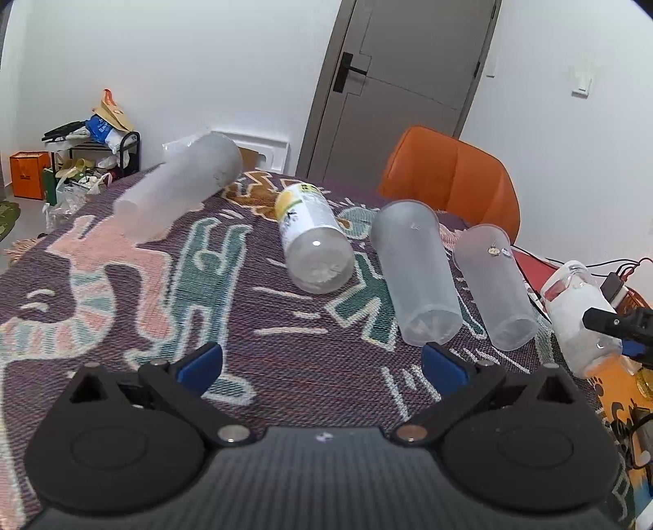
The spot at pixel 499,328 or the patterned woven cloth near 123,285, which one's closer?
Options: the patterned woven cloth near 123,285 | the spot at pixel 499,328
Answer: the patterned woven cloth near 123,285
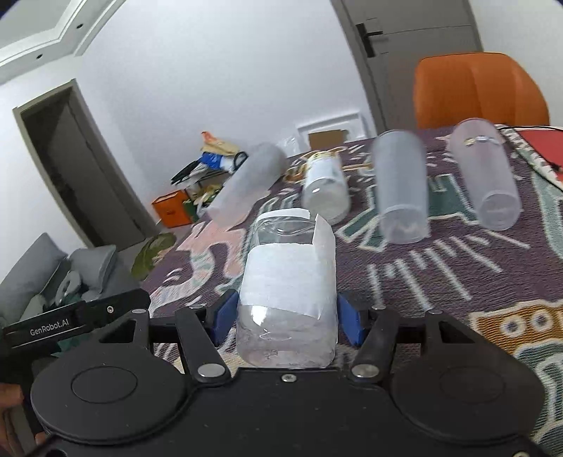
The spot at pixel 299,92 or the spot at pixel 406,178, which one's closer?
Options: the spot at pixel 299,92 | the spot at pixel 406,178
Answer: the spot at pixel 406,178
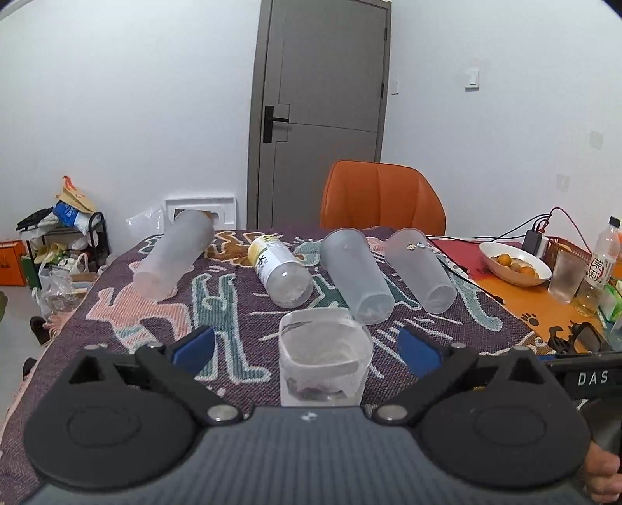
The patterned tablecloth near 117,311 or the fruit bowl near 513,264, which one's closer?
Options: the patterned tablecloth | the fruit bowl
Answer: the patterned tablecloth
